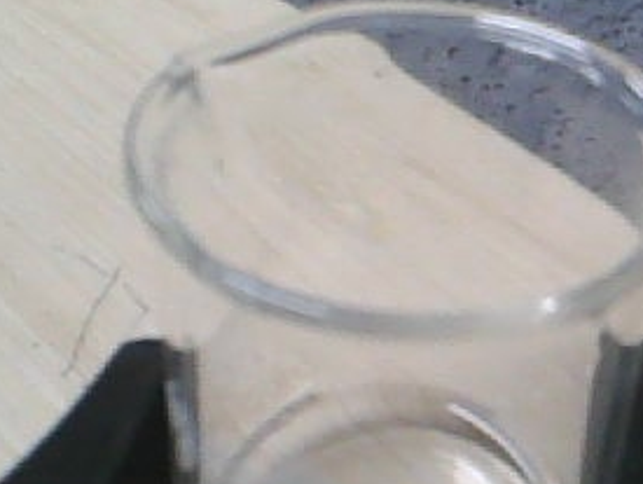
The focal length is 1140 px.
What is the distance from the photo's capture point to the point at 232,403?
0.146 m

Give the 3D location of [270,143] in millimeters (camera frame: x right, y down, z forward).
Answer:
(-8, -14, 167)

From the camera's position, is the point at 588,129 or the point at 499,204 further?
the point at 588,129

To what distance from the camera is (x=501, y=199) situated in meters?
0.176

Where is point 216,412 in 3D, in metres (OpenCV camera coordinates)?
(-0.013, 0.021, 0.145)

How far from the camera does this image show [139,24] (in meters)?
0.220

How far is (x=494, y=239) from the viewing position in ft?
0.564

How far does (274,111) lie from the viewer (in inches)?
6.63

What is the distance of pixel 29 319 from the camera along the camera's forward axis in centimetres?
16.8

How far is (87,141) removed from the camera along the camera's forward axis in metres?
0.196

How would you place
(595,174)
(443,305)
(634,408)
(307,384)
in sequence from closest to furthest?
(634,408)
(307,384)
(443,305)
(595,174)

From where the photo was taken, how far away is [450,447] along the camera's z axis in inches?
5.54

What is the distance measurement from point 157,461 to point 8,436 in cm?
5.5

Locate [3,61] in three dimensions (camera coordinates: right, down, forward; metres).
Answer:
(-0.058, -0.033, 0.213)

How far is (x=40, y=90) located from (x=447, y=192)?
3.09 inches

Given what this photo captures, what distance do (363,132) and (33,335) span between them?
2.22 inches

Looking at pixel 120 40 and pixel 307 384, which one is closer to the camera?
pixel 307 384

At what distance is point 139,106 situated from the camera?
195mm

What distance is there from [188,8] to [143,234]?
0.209 feet

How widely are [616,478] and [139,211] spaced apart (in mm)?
93

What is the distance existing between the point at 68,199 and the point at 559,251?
0.077 m

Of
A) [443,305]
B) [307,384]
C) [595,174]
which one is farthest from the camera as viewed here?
[595,174]

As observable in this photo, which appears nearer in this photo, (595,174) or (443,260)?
(443,260)
